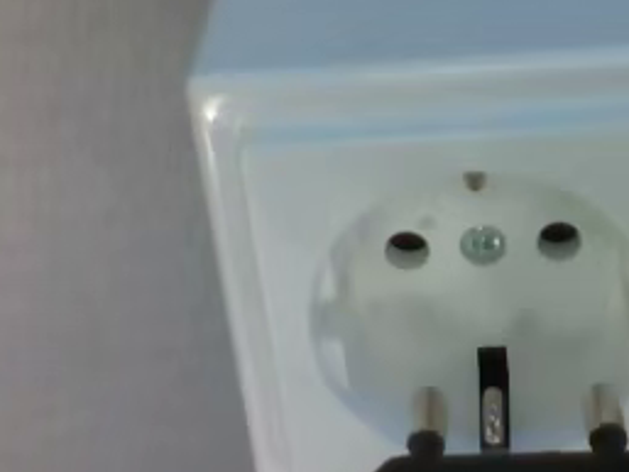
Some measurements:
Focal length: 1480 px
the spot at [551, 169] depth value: 16 centimeters
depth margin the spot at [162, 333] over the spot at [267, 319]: 6 centimeters
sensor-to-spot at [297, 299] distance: 17 centimeters
